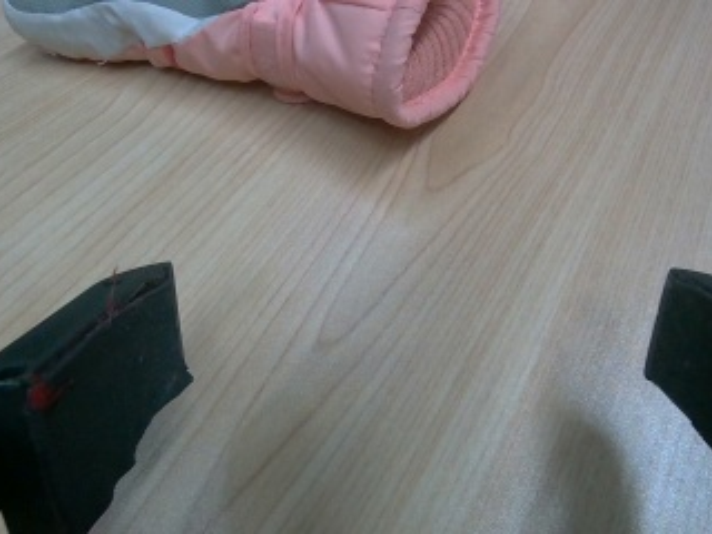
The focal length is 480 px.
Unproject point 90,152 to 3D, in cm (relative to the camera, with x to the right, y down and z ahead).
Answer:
(-9.3, -4.0, 17.2)

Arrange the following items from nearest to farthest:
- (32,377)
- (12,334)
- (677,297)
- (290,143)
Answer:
(32,377) → (677,297) → (12,334) → (290,143)

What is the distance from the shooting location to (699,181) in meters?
0.140

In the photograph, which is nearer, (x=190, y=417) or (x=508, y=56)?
(x=190, y=417)

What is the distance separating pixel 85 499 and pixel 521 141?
14.7cm

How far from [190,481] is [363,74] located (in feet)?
0.374

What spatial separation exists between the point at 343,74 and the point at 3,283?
0.116 m

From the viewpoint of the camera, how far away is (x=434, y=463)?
4.04 inches

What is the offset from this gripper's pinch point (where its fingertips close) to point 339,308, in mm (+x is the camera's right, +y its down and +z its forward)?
(-17, 3, 14)

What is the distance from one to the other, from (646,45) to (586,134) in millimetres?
60

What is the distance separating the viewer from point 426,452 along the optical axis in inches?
4.10

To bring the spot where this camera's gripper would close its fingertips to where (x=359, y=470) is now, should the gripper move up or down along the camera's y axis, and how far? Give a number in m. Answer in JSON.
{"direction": "down", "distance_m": 0.036}

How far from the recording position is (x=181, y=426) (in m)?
0.113

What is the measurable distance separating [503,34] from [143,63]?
0.148 m

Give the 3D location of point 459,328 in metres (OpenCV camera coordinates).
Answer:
(0.026, 0.015, 0.120)

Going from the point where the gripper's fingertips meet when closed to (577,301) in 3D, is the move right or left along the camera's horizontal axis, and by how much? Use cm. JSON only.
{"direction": "right", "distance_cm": 4.4}

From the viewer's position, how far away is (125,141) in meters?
0.174

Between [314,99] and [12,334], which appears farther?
[314,99]

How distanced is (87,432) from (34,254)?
0.334 feet

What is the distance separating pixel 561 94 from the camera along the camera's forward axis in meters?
0.167

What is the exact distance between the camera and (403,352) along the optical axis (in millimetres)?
118

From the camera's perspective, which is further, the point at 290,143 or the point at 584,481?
the point at 290,143

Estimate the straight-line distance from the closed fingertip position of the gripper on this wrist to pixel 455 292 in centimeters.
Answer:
1.9

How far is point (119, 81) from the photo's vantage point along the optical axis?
0.640ft

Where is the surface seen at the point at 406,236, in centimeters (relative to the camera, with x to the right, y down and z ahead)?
(1.4, -0.9, 13.8)

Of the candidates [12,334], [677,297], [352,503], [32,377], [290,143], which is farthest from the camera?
[290,143]

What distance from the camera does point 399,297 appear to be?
127 mm
